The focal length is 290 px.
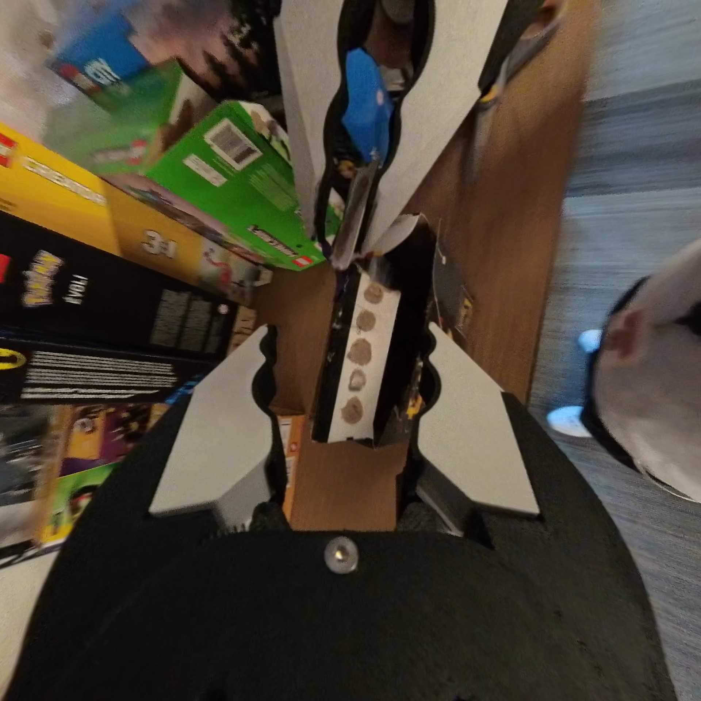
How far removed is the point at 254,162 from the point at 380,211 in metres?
0.17

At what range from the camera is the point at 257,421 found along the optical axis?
0.08m

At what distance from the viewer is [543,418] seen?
1.20 meters

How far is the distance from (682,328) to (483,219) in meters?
0.21

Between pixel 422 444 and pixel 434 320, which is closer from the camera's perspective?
pixel 422 444

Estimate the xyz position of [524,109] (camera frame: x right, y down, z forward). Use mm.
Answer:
(166, -229, 280)

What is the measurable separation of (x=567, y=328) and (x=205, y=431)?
147.6cm

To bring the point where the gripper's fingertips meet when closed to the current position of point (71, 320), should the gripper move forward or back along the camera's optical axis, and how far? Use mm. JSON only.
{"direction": "forward", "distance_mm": 83}

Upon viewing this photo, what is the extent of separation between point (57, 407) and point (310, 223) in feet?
1.27

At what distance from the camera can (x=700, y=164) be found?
3.616ft

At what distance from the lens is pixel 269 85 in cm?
22.4

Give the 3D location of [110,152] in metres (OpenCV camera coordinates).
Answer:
(-0.198, -0.163, 0.242)

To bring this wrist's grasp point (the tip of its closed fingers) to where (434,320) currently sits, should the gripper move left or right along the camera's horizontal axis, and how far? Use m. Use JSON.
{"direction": "right", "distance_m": 0.047}

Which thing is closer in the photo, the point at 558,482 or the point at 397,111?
the point at 558,482

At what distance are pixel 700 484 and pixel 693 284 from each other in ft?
0.69

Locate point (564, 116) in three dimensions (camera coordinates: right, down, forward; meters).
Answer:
(0.191, -0.208, 0.262)

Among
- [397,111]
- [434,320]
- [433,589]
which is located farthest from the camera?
[434,320]

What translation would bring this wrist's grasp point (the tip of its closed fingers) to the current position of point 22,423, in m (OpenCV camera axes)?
(-0.352, 0.092, 0.163)

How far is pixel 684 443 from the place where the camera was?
28.6 centimetres

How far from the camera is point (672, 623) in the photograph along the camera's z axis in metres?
0.95

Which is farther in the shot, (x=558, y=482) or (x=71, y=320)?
(x=71, y=320)

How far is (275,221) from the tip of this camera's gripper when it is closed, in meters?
0.19

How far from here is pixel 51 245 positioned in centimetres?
22.0

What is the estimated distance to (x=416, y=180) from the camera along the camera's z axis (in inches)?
4.21

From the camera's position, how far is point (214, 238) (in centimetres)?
33.2

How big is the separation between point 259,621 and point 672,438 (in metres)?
0.43

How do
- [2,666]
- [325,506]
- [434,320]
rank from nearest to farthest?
[434,320]
[325,506]
[2,666]
